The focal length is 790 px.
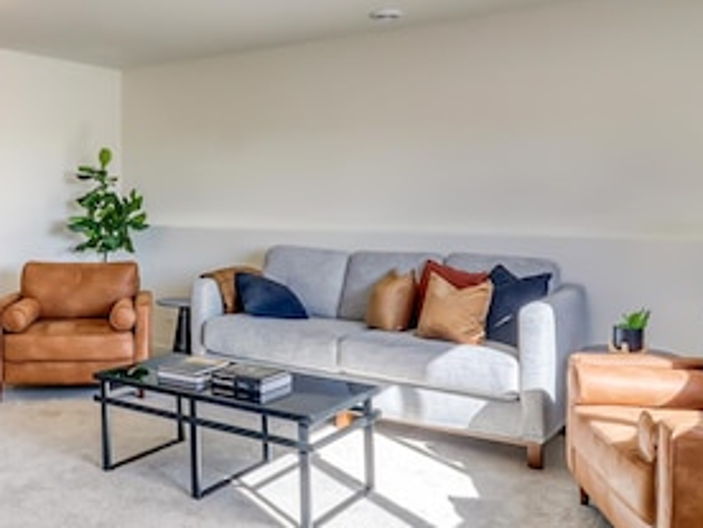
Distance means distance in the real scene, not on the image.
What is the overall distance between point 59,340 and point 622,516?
323 centimetres

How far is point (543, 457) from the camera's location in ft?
13.3

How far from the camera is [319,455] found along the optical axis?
13.0 ft

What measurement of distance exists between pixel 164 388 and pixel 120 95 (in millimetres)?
3877

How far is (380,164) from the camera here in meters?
5.52

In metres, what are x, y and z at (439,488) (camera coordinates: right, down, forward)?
(0.36, 0.97, 3.63)

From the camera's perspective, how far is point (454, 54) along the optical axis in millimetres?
5209

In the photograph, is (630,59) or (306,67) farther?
(306,67)

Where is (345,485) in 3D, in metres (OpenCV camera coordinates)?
(-0.05, 0.96, 3.55)

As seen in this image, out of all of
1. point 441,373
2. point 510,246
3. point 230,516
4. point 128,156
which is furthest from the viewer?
point 128,156

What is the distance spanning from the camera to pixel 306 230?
5.77 m

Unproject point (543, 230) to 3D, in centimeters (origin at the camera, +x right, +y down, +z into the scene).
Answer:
(112, -21, 503)

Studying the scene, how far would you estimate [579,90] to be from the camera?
4.87 meters

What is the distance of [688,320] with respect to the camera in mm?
4571

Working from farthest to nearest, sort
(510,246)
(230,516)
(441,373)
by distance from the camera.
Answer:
(510,246) → (441,373) → (230,516)

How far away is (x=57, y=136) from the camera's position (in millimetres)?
5956

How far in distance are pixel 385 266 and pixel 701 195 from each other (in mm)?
1778

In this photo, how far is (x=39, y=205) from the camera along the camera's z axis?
5834mm

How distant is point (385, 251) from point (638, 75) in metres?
1.79

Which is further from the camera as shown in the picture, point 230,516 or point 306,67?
point 306,67

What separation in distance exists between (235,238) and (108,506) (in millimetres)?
3089

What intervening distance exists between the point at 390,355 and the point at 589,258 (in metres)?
1.35

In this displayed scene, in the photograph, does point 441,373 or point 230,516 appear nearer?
point 230,516
